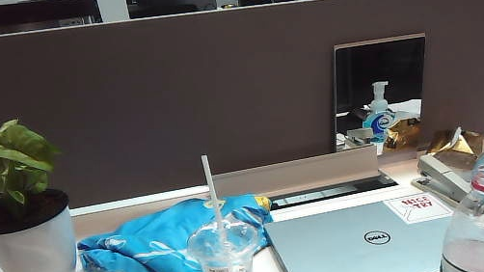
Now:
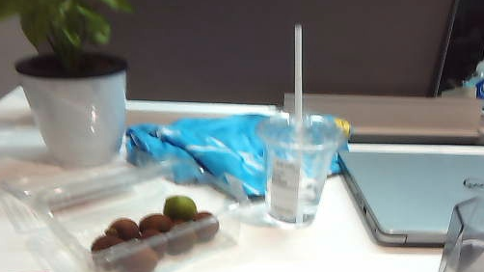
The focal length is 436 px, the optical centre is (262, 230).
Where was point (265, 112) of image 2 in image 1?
[198, 195]
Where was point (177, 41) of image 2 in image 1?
[106, 152]
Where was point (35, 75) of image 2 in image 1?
out of view
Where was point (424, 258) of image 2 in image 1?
out of view
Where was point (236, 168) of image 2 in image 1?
[180, 268]
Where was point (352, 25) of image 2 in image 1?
[253, 109]
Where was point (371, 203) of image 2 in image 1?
out of view
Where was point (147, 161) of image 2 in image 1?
out of view
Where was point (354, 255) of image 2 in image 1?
out of view
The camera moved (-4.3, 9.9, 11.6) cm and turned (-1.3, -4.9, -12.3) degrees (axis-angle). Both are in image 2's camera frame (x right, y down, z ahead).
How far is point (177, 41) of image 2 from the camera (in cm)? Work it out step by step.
Match in image 1: (106, 152)
Lens distortion: small
With the camera's turn undone = (106, 152) rotated by (1.3, 4.9, 12.3) degrees = (167, 117)
Parallax in y = 117 - 41 = 76 px
Pixels from centre = 117 - 230 = -113 px
Depth = (focal length · move down - pixels from centre · move ahead) / parallax = (436 · 9.9 - (-113) · 11.6) / 76 = (4316.4 - (-1310.8)) / 76 = 5627.2 / 76 = 74.0 cm
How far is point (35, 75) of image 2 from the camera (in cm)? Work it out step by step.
Match in image 1: out of view, so can't triangulate
Estimated depth ≈ 52.0 cm
